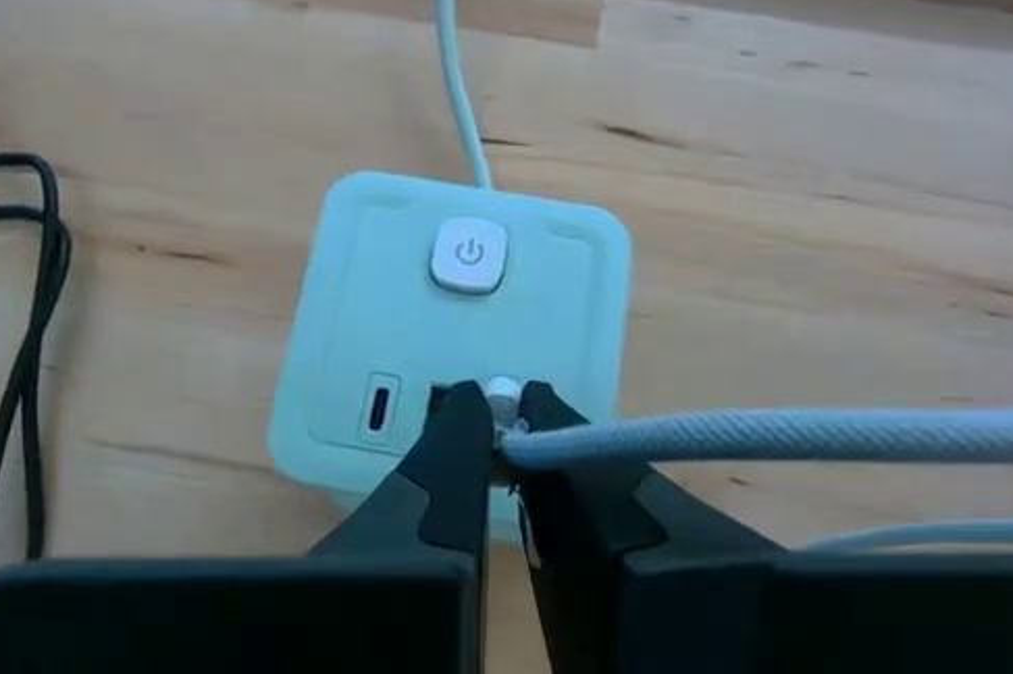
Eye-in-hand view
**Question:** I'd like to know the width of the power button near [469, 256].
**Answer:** 14mm

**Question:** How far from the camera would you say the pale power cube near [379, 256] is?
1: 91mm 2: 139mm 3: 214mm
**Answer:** 2

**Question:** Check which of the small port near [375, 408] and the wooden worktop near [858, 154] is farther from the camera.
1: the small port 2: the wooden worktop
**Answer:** 2

